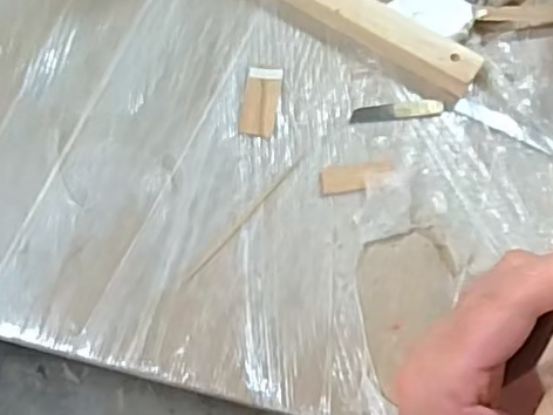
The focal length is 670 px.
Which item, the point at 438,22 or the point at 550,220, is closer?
the point at 550,220

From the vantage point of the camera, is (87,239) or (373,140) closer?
(87,239)

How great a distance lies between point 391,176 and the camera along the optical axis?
623mm

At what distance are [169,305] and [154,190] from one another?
0.11 meters

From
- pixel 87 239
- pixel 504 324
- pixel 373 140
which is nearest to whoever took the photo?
pixel 504 324

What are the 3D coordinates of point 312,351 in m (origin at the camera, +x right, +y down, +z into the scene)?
(0.030, 0.123, 0.574)

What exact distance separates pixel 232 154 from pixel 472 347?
0.43 metres

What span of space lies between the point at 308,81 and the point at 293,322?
0.25 m

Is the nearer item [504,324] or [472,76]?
[504,324]

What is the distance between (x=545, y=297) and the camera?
0.23m

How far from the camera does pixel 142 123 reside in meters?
0.65

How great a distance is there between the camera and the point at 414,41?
688 mm

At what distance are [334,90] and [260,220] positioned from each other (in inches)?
6.34

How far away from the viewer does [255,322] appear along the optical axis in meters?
0.58

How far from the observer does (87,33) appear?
0.70 meters

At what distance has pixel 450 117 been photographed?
669 mm

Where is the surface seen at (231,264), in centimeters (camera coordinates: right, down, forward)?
(-4.0, 5.1, 60.0)

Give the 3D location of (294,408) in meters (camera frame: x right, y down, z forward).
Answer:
(0.015, 0.167, 0.557)

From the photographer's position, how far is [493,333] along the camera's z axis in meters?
0.23

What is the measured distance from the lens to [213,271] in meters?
0.60

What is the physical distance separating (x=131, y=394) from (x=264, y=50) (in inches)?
33.52

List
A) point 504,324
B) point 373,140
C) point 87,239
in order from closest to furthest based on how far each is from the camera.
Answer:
point 504,324
point 87,239
point 373,140

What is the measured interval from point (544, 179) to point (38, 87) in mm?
506
